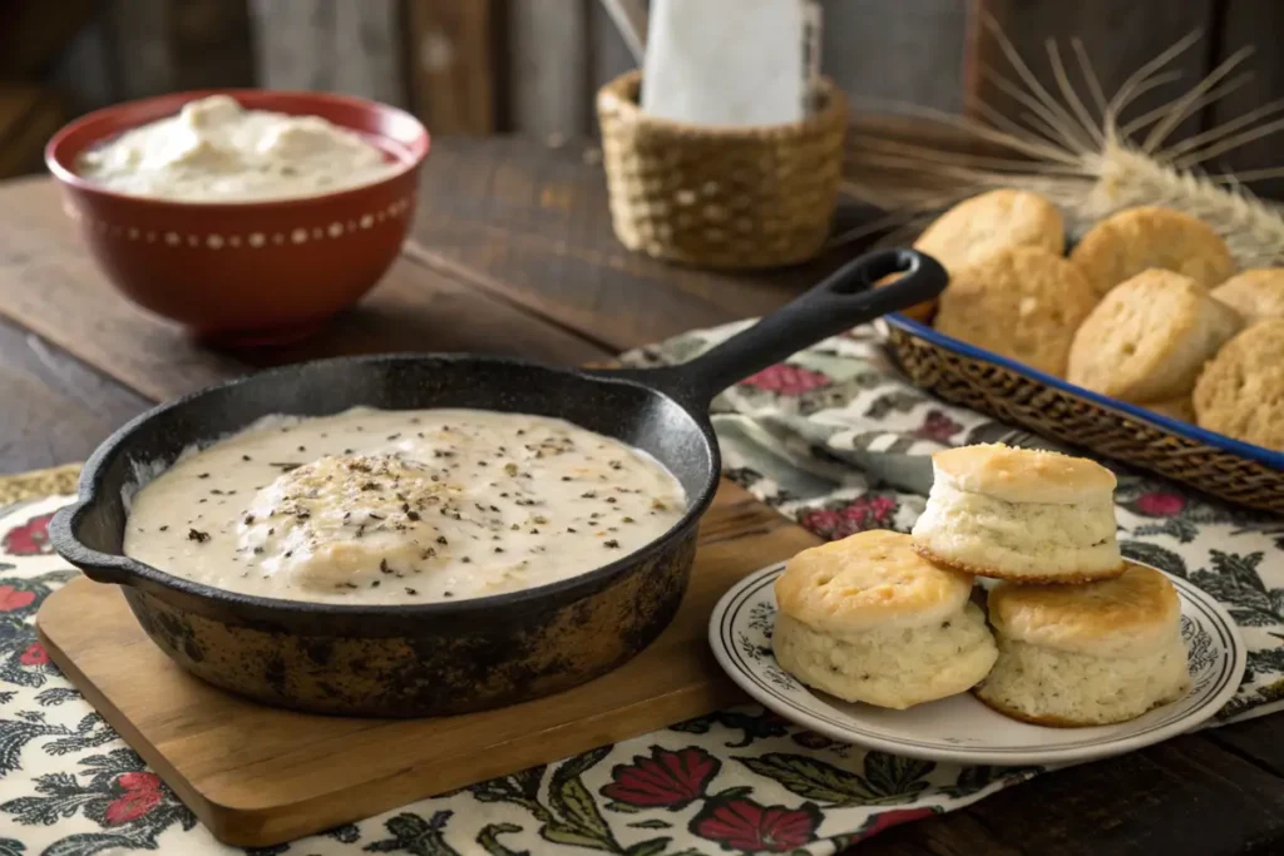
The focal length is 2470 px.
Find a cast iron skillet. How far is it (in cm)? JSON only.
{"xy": [457, 629], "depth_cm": 82.7}
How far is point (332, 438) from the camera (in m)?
1.013
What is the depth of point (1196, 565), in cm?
99.5
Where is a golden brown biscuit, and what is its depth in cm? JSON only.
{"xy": [879, 623], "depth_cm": 83.2}
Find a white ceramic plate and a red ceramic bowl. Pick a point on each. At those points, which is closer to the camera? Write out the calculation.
White ceramic plate: pixel (967, 713), depth ≈ 85.7 cm
Red ceramic bowl: pixel (248, 236), depth ≈ 118.6 cm
Compare the depths: 85.7 < 118.6
Closer: white ceramic plate
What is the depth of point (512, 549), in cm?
90.0
